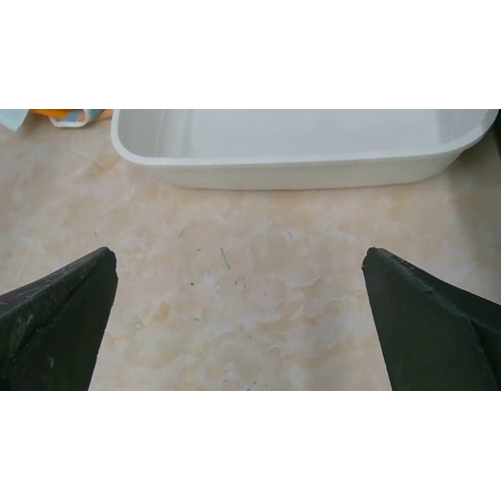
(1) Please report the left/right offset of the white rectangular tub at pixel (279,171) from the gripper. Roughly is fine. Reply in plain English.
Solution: Around 3 centimeters right.
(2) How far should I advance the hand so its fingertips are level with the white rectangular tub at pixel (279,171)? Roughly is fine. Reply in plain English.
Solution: Estimated 17 centimeters.
